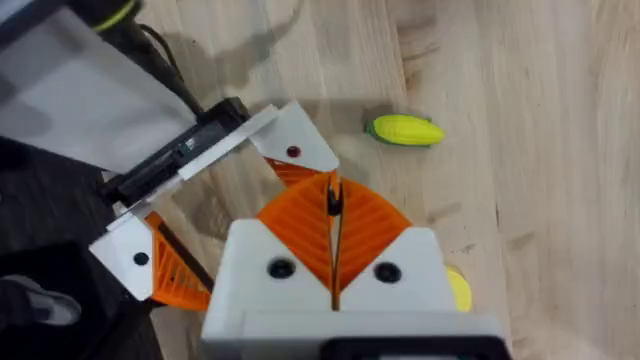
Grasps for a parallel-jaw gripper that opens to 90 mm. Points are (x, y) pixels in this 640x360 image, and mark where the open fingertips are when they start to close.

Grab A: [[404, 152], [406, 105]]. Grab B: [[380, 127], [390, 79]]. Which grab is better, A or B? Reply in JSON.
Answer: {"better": "A", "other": "finger_hits_object"}

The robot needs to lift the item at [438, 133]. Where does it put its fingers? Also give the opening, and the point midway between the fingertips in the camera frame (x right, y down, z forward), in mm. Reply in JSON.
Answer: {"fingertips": [[399, 153], [406, 105]], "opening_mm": 55, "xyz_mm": [91, -52, 426]}

